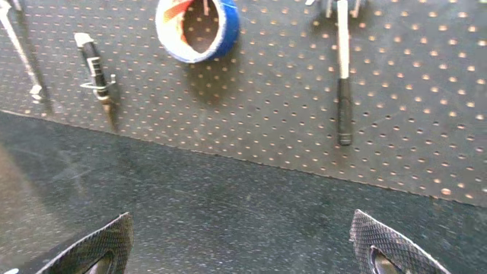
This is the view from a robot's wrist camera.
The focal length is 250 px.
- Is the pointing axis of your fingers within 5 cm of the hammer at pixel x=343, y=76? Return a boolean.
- false
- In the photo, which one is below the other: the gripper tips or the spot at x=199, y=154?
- The gripper tips.
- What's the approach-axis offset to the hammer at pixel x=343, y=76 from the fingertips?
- Roughly 8.4 in.
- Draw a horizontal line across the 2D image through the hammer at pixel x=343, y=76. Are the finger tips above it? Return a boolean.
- False.
